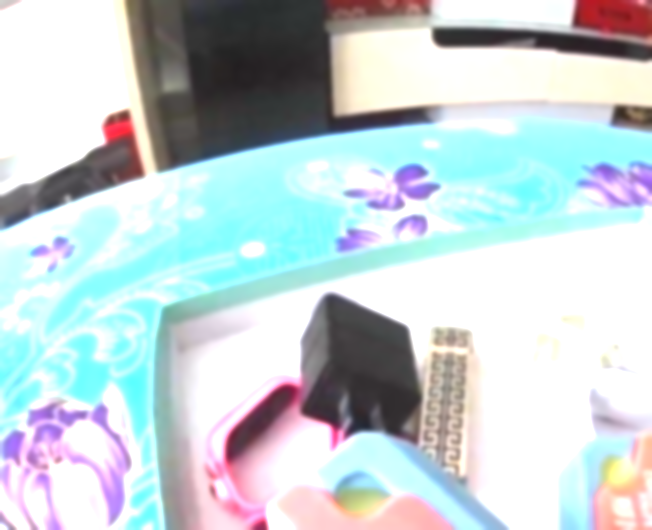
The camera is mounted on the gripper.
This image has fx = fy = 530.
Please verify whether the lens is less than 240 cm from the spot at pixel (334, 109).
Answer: yes
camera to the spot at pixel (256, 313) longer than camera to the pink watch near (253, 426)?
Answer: yes
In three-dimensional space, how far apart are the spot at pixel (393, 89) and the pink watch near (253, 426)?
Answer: 125.5 cm
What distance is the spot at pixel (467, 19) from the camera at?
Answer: 130.3 cm
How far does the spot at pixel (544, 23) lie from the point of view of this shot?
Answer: 133.4 cm
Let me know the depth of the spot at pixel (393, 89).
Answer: 132.2 cm
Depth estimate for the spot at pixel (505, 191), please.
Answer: 35.1 cm
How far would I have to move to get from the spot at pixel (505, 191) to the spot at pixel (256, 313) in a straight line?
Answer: 19.7 cm
